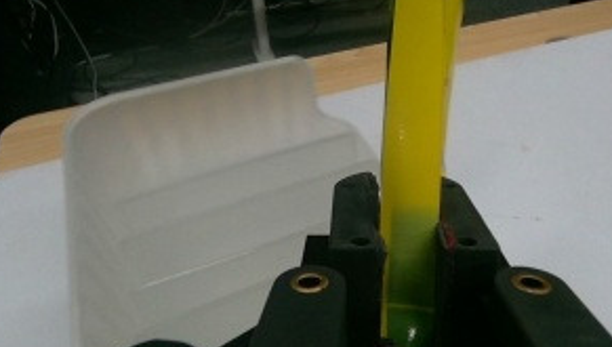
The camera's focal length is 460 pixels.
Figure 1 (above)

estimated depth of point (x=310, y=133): 287 millimeters.
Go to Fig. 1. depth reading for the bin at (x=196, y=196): 268 millimeters.
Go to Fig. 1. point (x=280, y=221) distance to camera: 259 millimeters.
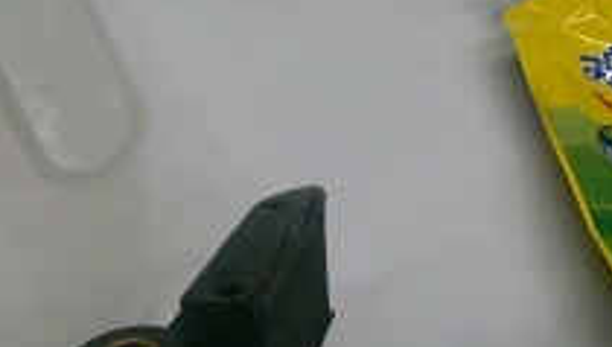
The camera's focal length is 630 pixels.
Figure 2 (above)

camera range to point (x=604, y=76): 201 millimeters.
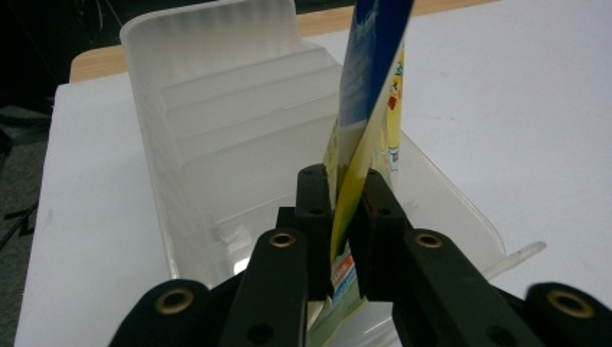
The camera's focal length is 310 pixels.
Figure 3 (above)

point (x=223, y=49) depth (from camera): 249 millimeters.
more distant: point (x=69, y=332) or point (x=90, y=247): Point (x=90, y=247).
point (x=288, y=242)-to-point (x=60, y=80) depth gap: 954 millimeters.
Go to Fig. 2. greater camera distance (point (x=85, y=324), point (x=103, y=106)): Point (x=103, y=106).
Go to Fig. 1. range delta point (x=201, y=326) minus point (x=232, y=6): -1387 millimeters.
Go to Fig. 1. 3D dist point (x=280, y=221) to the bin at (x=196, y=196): 51 millimeters.
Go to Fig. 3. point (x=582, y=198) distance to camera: 230 millimeters.
